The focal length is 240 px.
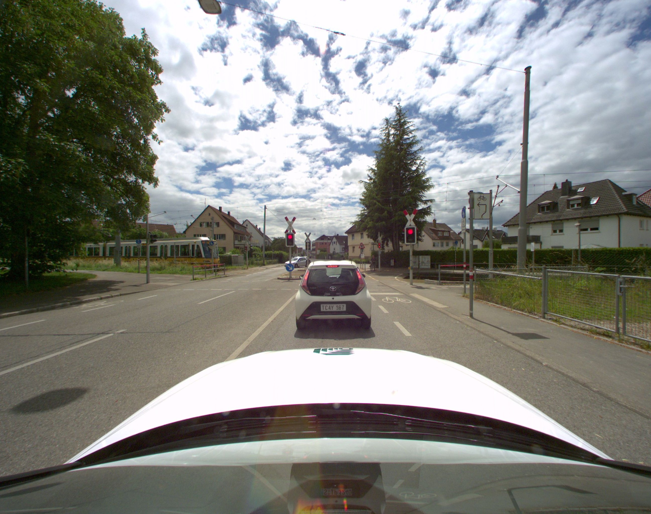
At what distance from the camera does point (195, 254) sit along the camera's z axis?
2549cm

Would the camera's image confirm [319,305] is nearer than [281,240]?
Yes

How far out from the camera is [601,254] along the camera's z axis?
67.6ft

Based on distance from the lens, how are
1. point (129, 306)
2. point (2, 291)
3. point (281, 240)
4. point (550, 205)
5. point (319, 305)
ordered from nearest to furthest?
point (319, 305)
point (129, 306)
point (2, 291)
point (550, 205)
point (281, 240)

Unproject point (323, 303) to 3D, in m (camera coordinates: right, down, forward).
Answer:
(-0.14, 0.98, 5.03)

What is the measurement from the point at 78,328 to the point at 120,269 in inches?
883

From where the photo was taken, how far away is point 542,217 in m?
32.5

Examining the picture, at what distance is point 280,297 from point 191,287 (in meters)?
6.58

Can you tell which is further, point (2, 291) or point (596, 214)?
point (596, 214)

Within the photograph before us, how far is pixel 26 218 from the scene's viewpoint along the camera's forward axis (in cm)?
990

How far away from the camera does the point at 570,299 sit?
6.36 metres

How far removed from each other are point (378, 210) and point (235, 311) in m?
21.1

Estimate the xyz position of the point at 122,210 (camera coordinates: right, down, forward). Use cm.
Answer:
(-1191, -258, 1401)

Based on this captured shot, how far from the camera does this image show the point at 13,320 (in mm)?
6454

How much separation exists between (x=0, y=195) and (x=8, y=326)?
18.2 feet

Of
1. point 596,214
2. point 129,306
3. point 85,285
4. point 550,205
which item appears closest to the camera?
point 129,306

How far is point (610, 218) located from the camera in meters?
26.9

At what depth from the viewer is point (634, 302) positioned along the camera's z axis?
6.65 meters

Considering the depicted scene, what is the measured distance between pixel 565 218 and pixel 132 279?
4481cm

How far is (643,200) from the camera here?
3518cm

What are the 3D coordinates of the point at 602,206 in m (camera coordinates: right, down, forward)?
(31.10, -5.55, 27.77)

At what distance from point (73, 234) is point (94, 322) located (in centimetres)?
1305

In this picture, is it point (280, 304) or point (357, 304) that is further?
point (280, 304)
